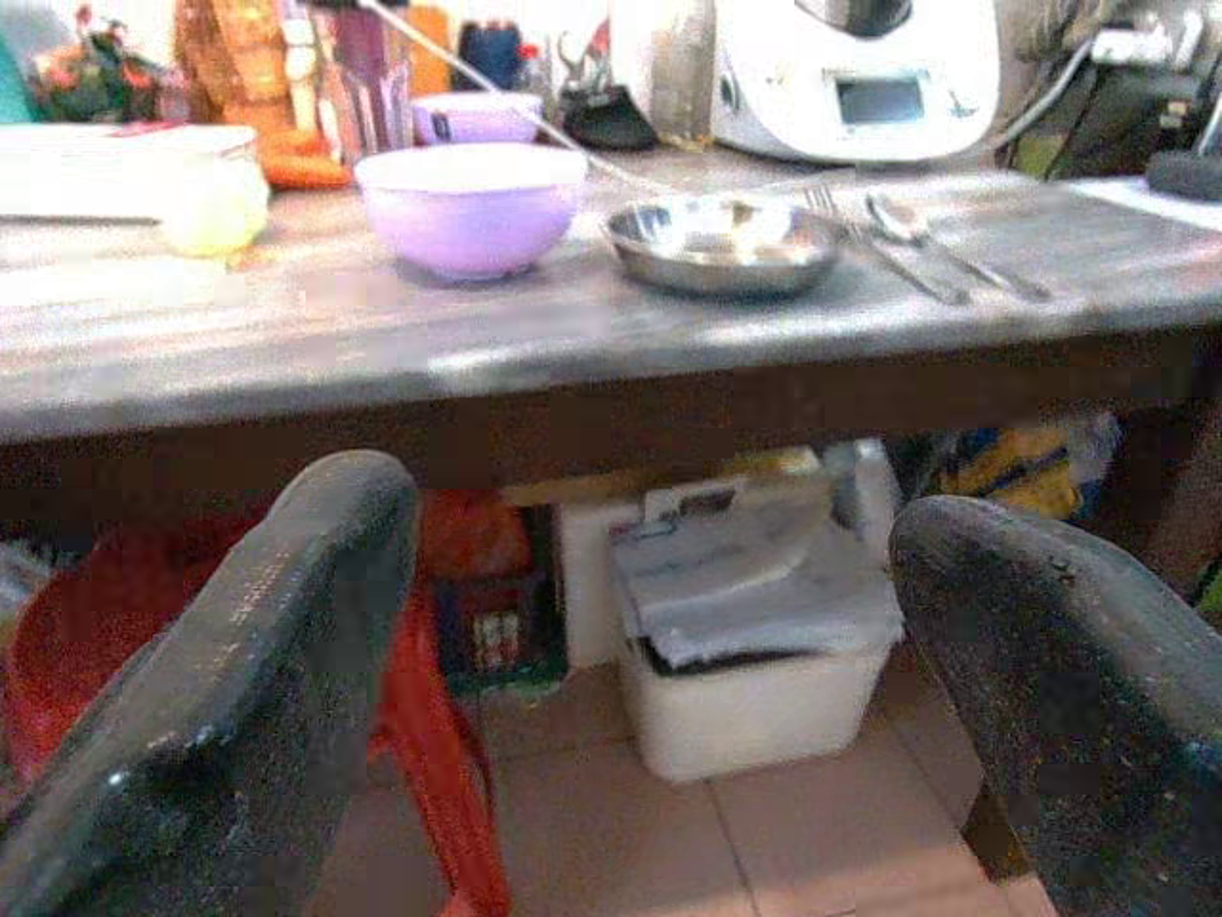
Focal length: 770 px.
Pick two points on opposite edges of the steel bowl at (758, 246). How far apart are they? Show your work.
Real span ≈ 15.0 cm
Opposite edges: (613, 246), (841, 246)
Span in the image = 841 − 613 = 228 px
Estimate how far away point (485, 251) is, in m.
0.472
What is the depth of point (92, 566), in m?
0.662
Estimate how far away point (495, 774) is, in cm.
106.3
